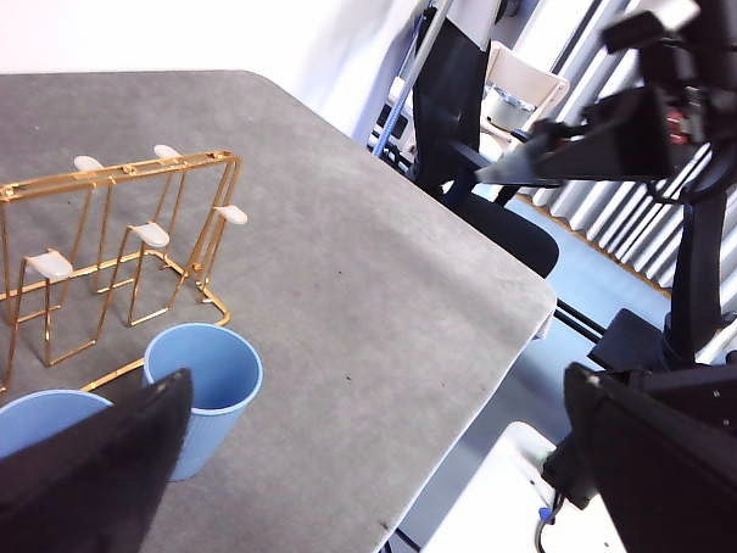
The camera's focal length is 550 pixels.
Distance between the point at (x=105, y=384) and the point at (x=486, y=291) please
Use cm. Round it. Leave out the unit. 57
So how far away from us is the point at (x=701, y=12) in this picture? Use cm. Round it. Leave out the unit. 33
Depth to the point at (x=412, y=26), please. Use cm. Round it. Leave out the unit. 163
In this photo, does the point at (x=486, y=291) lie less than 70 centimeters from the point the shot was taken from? no
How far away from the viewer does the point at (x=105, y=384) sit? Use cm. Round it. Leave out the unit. 48
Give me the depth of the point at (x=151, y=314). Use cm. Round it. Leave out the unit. 56
